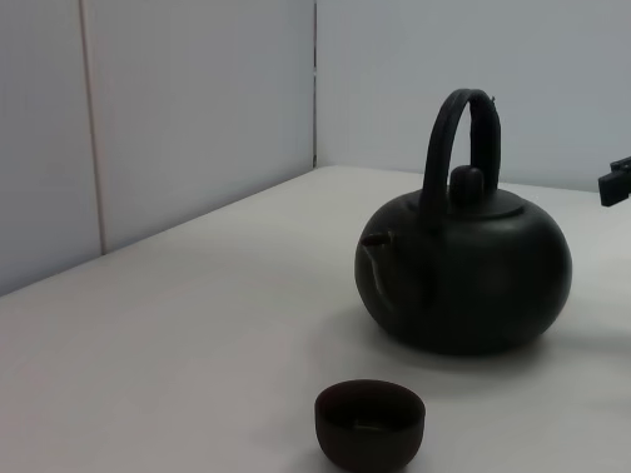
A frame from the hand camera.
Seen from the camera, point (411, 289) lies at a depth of 17.2in.
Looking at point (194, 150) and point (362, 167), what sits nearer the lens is point (194, 150).
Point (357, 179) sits 36.0in from the camera.
